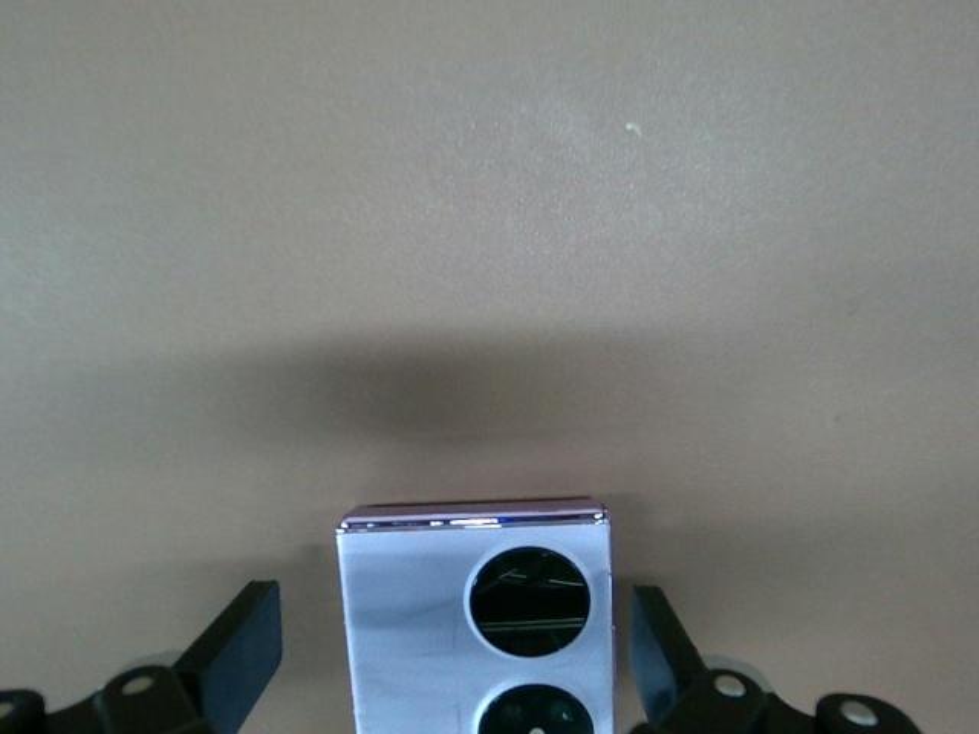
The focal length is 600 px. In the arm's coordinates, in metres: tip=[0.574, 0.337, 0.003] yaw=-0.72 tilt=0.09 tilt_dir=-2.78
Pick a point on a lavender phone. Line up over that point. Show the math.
Lavender phone: pixel (478, 604)
Spot straight below the gripper: (457, 597)
Offset right in the image ≈ 0.006 m
Offset up in the image ≈ 0.000 m
Image right, in the arm's axes = (cos(yaw), sin(yaw)) = (cos(-0.72), sin(-0.72)) = (0.752, -0.659)
Image up, in the arm's axes = (-sin(yaw), cos(yaw)) = (0.659, 0.752)
Move = offset right * image right + offset up * image up = 0.006 * (0.752, -0.659) + 0.000 * (0.659, 0.752) = (0.005, -0.004) m
Goal = tip + move = (0.574, 0.337) + (0.005, -0.004) = (0.579, 0.333) m
Distance to move = sqrt(0.005^2 + (-0.004)^2) = 0.006 m
Lined up before moving (within 0.02 m)? 0.006 < 0.02, so yes
